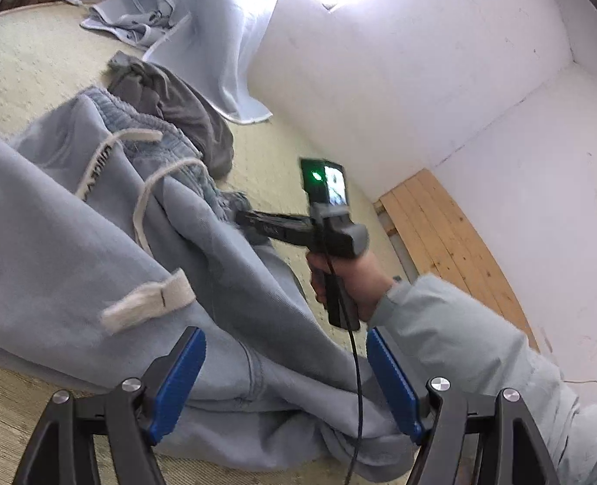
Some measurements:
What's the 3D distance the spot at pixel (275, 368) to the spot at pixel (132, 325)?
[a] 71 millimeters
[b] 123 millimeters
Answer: [b] 123 millimeters
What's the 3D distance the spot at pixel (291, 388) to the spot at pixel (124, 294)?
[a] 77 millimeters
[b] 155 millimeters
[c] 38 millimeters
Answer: [b] 155 millimeters
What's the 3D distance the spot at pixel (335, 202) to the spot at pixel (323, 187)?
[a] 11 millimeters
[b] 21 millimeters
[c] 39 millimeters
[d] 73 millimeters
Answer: [b] 21 millimeters
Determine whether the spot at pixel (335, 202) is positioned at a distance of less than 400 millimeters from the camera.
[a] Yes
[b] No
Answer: [a] Yes
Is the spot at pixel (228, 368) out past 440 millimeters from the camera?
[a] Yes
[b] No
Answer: [b] No
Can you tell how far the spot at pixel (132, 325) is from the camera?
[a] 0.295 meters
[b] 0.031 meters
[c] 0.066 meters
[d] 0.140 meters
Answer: [d] 0.140 meters
